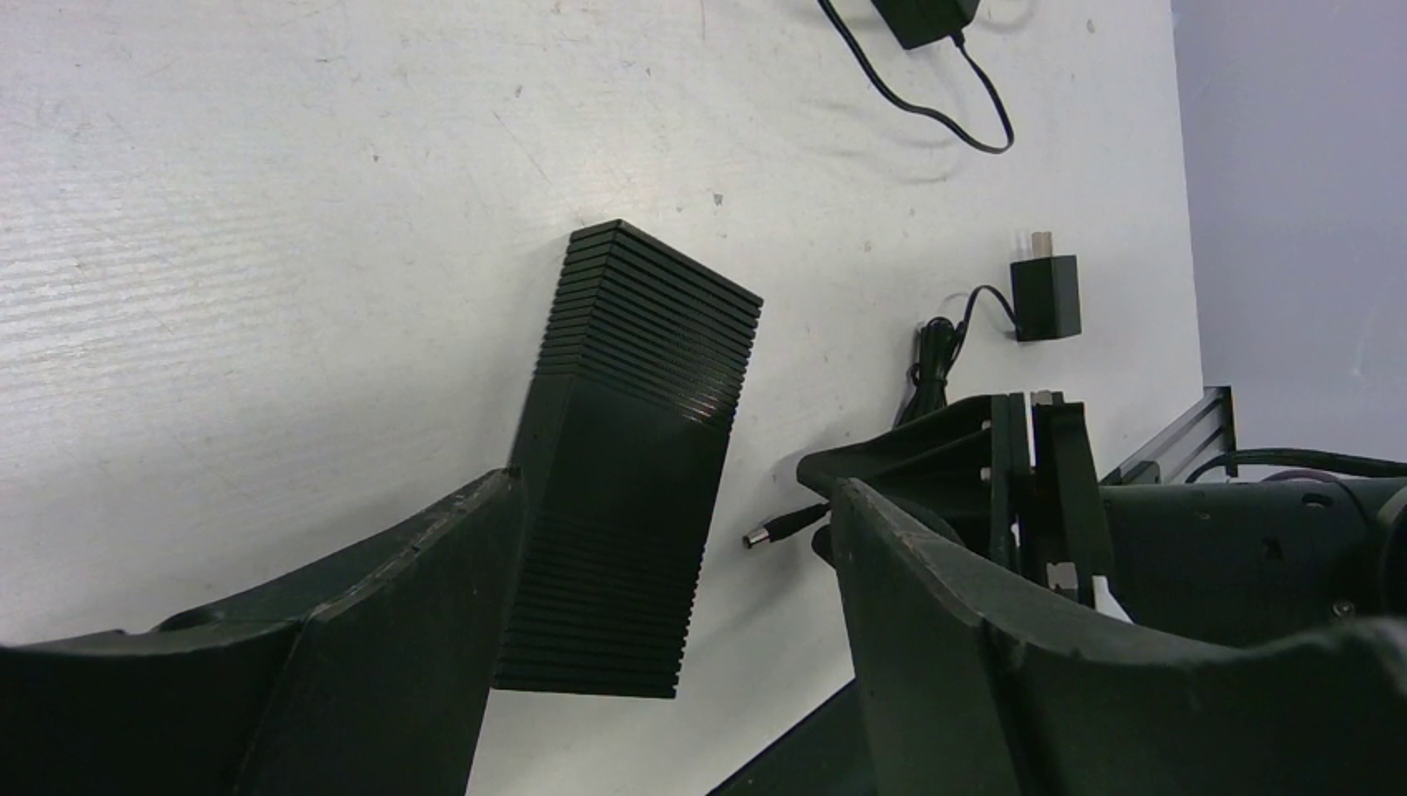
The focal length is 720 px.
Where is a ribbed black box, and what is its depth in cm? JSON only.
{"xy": [652, 322], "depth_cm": 22.4}
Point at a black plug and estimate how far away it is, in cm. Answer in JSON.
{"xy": [1042, 274], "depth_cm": 41.6}
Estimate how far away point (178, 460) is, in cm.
16.9
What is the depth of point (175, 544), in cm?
16.9
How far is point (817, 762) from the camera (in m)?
0.32
